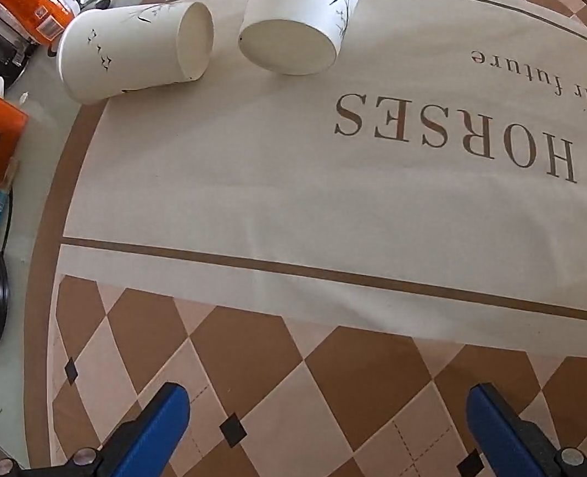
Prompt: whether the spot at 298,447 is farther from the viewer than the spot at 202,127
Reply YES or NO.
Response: NO

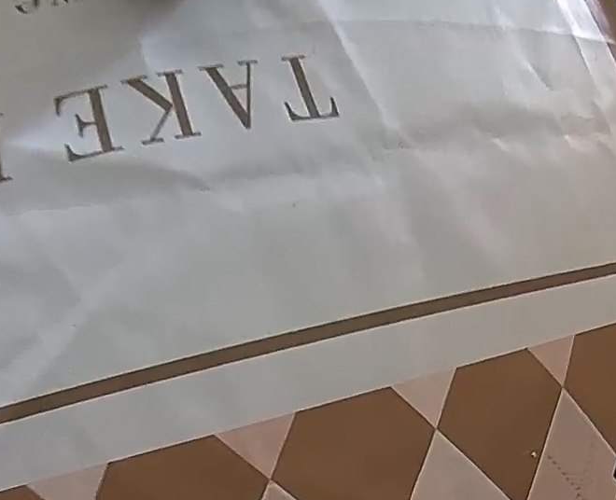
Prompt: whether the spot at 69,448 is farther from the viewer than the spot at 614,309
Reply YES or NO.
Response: NO

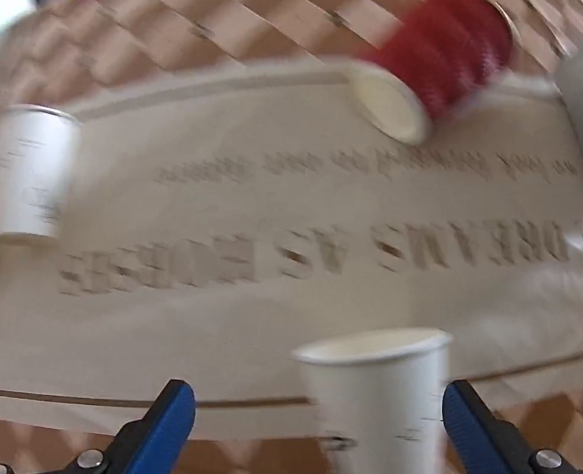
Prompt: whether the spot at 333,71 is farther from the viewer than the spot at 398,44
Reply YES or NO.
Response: YES

